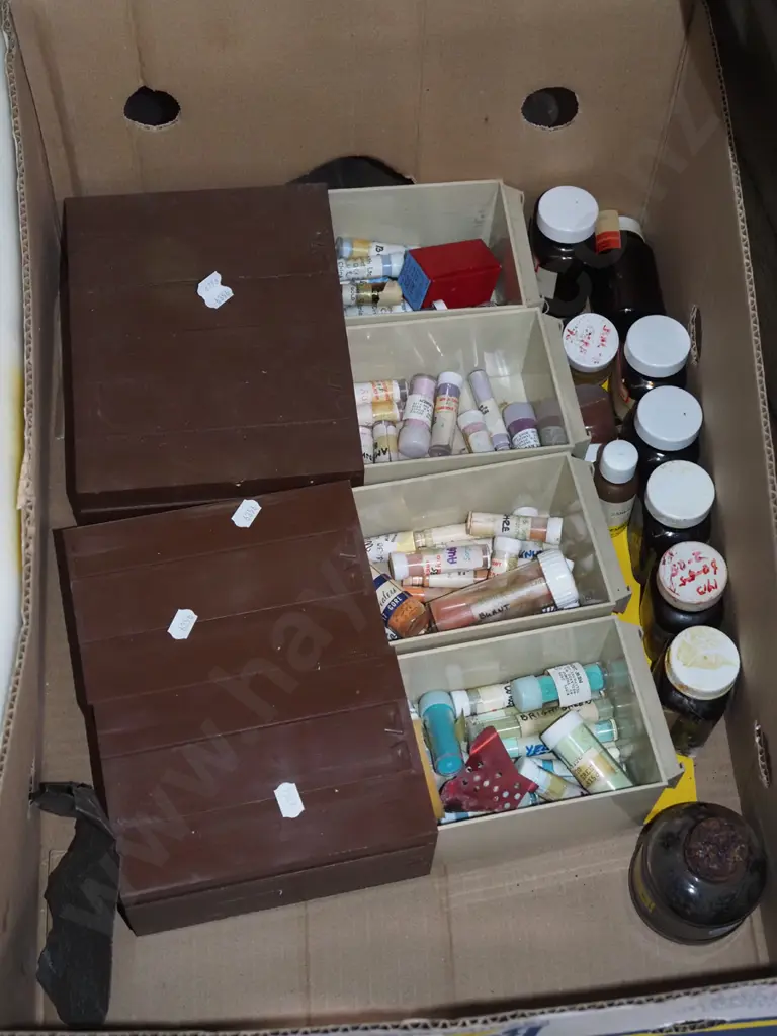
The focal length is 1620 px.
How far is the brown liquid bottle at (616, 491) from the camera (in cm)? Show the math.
Edges: (616, 439), (616, 530)
Actual size ≈ 5.4 cm
Apparent size = 530 - 439 = 91 px
Distance = focal length × actual size / apparent size = 1620 × 5.4 / 91 = 96.1 cm
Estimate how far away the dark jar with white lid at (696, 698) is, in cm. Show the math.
Edges: (691, 627), (691, 752)
Actual size ≈ 6.9 cm
Apparent size = 752 - 627 = 125 px
Distance = focal length × actual size / apparent size = 1620 × 6.9 / 125 = 89.4 cm
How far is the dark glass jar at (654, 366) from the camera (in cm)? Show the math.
Edges: (644, 316), (624, 419)
Actual size ≈ 6.4 cm
Apparent size = √((644 - 624)² + (419 - 316)²) = 105 px
Distance = focal length × actual size / apparent size = 1620 × 6.4 / 105 = 98.7 cm
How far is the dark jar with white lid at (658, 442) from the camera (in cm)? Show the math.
Edges: (664, 385), (693, 462)
Actual size ≈ 4.8 cm
Apparent size = √((693 - 664)² + (462 - 385)²) = 82 px
Distance = focal length × actual size / apparent size = 1620 × 4.8 / 82 = 94.8 cm
